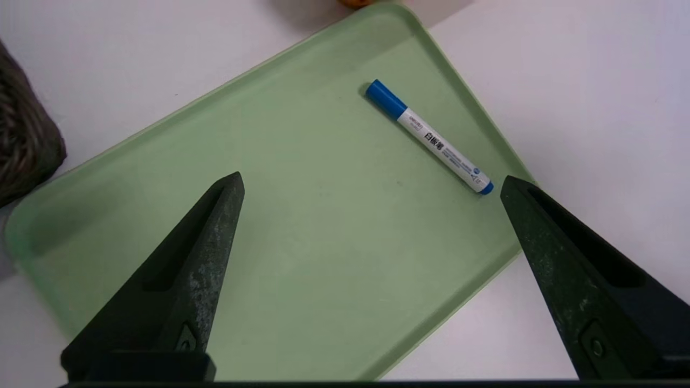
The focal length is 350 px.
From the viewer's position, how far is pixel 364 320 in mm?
291

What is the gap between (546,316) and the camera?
0.321 meters

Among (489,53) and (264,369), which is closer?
(264,369)

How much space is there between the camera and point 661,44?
0.396 metres

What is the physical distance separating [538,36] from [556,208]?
0.353 m

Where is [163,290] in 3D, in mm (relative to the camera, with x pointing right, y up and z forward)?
(-41, -21, 79)

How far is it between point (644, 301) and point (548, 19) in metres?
0.406

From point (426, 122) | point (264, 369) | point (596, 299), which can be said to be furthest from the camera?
point (426, 122)

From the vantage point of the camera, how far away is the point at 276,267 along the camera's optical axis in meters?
0.285

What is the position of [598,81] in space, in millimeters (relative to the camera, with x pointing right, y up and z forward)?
(276, 124, 373)

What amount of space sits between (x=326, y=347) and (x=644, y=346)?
0.817 ft

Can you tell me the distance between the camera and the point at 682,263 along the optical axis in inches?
14.00

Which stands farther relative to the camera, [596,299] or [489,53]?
[489,53]

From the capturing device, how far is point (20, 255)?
25.5 cm

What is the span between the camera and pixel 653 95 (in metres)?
0.382

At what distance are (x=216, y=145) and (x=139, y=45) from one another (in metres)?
0.111

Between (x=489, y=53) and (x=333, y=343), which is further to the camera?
(x=489, y=53)

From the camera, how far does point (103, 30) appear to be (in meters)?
0.292

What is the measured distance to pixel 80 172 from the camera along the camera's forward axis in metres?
0.270

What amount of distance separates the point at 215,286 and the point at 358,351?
0.221 m

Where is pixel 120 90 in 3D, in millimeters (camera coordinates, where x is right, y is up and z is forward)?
(-187, 88, 287)

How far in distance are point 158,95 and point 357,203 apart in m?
0.192

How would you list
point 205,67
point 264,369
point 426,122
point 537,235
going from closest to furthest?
point 537,235, point 264,369, point 205,67, point 426,122
